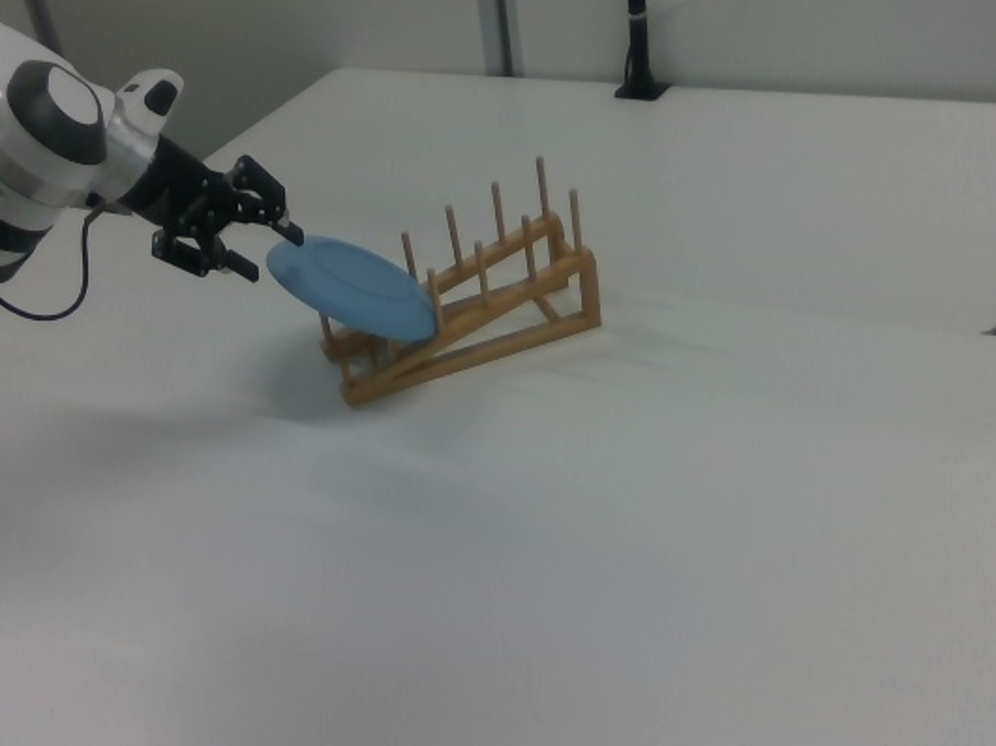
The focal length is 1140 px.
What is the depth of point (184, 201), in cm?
104.1
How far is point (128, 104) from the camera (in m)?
1.000
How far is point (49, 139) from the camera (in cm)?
86.7
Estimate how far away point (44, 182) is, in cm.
88.1
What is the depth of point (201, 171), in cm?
105.5
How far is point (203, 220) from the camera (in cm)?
108.8
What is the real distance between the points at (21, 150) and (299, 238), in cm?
31.7
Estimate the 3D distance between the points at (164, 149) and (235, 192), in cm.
9.0
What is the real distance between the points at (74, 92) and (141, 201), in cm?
14.1
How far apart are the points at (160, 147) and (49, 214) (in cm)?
15.8
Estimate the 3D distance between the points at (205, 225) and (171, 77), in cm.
14.6
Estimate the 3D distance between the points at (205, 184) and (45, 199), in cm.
19.0
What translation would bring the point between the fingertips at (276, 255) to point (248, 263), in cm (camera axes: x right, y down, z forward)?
-3.1, 0.7, 1.0
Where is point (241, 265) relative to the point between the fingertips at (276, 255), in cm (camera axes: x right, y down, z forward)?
-3.6, 1.0, -0.2
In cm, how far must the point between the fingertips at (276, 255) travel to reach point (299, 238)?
3.8
